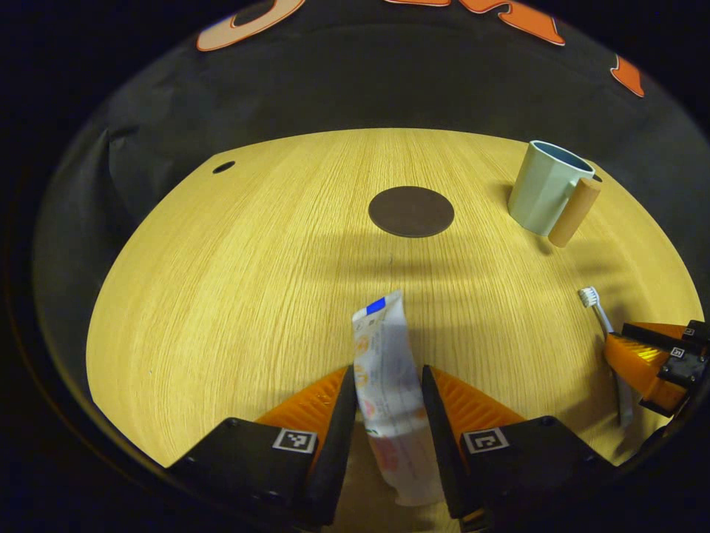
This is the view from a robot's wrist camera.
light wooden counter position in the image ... (x=225, y=296)
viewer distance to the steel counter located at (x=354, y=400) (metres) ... Steel counter not found.
